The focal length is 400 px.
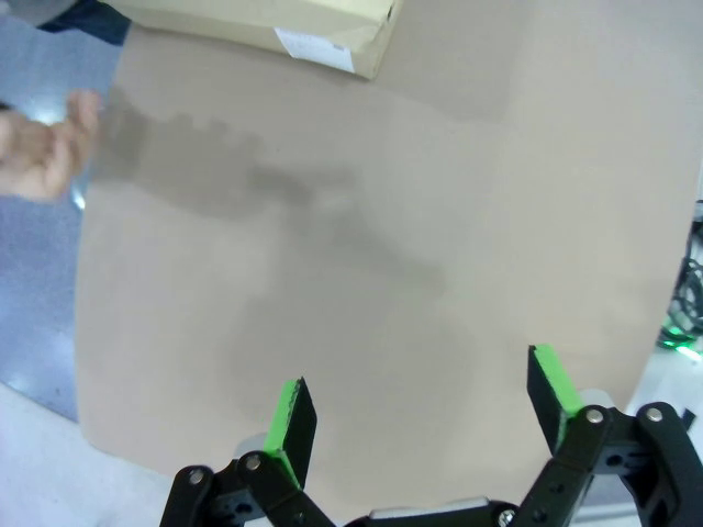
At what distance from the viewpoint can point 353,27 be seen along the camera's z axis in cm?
19.0

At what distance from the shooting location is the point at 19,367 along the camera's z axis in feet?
4.285

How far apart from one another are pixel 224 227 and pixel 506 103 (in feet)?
0.848

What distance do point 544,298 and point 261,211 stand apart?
10.26 inches

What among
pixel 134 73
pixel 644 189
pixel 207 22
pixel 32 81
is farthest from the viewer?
pixel 32 81

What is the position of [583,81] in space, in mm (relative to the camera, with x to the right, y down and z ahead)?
(213, -174, 296)

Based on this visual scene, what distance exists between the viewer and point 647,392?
462 mm

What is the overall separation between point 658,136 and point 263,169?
0.390m

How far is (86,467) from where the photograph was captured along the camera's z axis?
1.392m

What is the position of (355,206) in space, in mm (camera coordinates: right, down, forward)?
(2, -50, 315)

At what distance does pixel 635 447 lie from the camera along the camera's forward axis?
0.245 ft

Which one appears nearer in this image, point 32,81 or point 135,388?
point 135,388

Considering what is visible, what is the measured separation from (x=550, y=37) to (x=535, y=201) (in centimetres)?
15.6

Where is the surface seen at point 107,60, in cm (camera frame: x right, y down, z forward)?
(-85.7, -72.9, 106.6)

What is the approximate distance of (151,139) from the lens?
0.296 meters

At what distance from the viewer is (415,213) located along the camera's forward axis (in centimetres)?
31.8

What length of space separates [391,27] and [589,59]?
191mm

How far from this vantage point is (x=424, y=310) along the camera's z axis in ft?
1.101

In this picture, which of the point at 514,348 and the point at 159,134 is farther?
the point at 514,348

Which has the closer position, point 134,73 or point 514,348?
point 134,73

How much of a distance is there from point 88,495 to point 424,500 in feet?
6.372

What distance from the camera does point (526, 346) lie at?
347mm

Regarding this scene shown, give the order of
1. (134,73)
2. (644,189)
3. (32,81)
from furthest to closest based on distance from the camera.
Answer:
(32,81), (644,189), (134,73)
